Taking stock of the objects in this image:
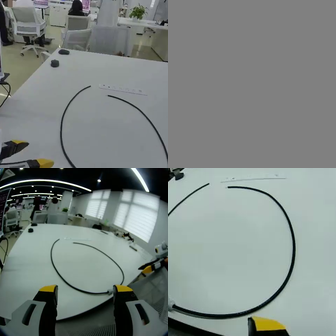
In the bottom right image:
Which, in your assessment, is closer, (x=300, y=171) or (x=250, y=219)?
(x=250, y=219)

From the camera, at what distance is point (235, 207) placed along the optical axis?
1.365ft

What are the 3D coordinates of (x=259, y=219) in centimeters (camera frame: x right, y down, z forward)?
(2.1, -8.2, 36.6)

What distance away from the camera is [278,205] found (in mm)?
396

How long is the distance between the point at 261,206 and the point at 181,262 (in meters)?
0.26

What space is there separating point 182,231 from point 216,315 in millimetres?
267

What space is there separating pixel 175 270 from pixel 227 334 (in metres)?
0.19

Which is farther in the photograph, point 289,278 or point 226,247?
point 226,247

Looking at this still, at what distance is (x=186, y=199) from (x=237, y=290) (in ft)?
1.47

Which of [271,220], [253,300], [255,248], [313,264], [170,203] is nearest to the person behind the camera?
[253,300]

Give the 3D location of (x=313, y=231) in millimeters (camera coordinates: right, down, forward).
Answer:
(149, -46, 320)

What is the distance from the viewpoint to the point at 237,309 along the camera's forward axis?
0.738 ft

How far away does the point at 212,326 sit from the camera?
207 millimetres

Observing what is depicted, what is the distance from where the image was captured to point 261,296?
237mm

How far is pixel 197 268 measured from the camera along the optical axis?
0.29 metres

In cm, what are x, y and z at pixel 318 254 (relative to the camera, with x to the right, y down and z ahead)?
(14.2, 0.4, 28.0)

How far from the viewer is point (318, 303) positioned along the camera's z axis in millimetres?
217

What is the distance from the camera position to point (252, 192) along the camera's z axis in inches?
18.38

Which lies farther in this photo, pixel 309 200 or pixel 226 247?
pixel 309 200

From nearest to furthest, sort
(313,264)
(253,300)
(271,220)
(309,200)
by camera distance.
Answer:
1. (253,300)
2. (313,264)
3. (271,220)
4. (309,200)

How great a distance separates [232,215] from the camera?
15.43 inches

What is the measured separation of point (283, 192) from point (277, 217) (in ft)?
0.44

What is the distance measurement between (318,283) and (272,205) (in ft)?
0.83
